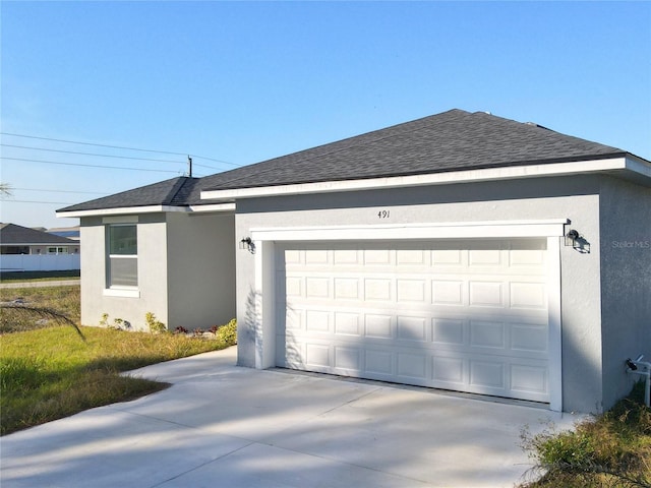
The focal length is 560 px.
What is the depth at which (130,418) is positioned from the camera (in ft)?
22.8

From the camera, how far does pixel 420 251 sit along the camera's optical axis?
8.22 meters

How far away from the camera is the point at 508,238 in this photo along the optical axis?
7457 mm

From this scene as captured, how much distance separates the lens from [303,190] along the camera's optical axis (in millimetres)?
8719

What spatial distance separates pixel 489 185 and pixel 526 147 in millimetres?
671

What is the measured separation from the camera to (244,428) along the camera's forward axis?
645 centimetres

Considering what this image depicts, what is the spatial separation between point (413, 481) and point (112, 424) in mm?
3808

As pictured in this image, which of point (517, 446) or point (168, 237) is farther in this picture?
point (168, 237)

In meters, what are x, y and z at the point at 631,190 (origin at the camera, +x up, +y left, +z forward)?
(0.75, -4.30, 7.81)

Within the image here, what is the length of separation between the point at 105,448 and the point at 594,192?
6305 mm

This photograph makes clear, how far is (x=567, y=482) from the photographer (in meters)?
4.71

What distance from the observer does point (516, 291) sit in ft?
24.2

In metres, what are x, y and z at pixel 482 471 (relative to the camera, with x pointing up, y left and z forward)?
(-2.11, -1.46, 5.15)

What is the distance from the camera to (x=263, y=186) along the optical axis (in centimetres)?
916

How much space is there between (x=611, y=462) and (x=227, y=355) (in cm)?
727

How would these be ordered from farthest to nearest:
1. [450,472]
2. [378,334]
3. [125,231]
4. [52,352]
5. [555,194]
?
[125,231] → [52,352] → [378,334] → [555,194] → [450,472]

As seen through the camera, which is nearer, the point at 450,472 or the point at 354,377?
the point at 450,472

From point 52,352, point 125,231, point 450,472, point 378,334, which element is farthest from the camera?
point 125,231

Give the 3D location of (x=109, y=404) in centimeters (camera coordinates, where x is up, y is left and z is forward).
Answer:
(-220, 297, 763)

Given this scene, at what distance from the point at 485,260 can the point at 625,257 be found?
1869 millimetres

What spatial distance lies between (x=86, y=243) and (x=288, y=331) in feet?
25.5

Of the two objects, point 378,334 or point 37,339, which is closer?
point 378,334

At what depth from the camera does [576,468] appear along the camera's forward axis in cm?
454
